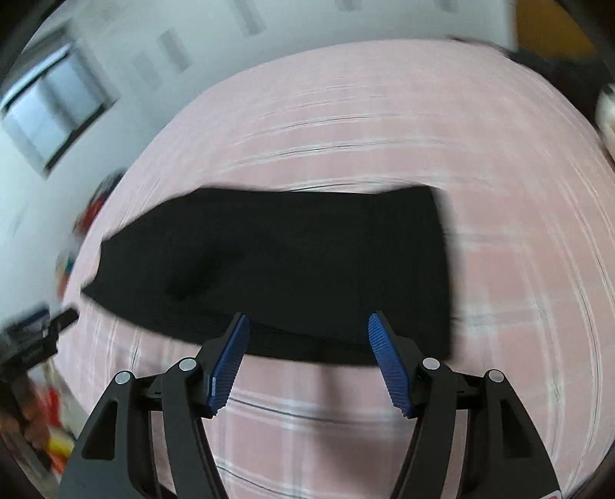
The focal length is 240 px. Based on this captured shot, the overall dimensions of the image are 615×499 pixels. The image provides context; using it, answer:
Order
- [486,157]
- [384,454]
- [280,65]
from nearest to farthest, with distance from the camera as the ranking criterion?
[384,454]
[486,157]
[280,65]

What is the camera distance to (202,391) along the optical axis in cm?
6.4

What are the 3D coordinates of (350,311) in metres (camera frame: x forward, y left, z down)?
(0.185, -0.034, 0.043)

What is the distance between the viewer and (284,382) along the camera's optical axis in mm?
174

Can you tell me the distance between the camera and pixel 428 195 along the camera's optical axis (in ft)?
0.711

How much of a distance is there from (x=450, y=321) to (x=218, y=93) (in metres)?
1.093

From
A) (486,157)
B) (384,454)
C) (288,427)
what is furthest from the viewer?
(486,157)

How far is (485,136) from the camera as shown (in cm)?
24.0

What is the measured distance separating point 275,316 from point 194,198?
0.732ft

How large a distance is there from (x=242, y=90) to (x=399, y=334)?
861mm

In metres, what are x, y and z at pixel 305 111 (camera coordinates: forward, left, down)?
(0.392, 0.006, -0.279)

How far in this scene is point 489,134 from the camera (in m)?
0.240

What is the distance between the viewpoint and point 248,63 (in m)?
1.557

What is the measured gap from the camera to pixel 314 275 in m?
0.209

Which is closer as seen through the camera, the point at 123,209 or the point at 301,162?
the point at 301,162

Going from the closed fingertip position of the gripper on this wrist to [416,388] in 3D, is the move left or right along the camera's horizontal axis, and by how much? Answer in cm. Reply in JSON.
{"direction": "right", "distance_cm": 3.5}

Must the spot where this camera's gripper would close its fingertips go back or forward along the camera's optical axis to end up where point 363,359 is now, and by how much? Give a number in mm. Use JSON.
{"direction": "forward", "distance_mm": 35}

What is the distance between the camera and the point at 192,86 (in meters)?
1.736

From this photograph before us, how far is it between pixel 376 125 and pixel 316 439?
1.272 ft

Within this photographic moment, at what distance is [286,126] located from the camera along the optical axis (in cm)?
37.5

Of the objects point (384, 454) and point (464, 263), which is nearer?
point (384, 454)

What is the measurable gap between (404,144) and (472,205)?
0.125 metres

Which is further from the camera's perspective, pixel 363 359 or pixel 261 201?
pixel 261 201

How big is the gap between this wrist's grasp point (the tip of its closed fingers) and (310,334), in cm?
6.0

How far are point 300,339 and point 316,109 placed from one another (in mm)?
399

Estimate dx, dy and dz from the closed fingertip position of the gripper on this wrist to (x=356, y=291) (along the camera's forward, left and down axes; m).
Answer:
(0.062, -0.038, -0.009)

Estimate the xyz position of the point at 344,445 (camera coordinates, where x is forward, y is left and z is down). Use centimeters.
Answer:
(13.5, -2.7, 14.0)
